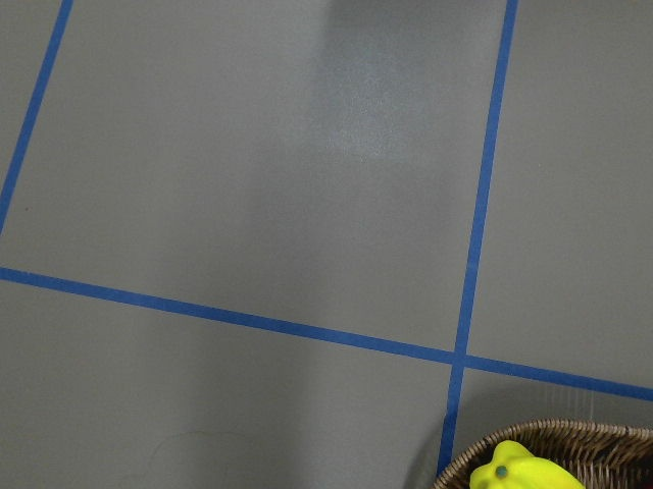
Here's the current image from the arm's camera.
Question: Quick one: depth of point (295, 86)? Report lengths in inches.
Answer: 16.6

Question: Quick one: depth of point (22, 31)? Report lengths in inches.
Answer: 16.7

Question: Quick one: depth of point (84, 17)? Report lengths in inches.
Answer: 16.8

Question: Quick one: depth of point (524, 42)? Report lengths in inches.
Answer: 16.9

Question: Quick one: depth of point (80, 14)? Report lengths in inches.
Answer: 16.9

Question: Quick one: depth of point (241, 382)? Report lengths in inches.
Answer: 15.1

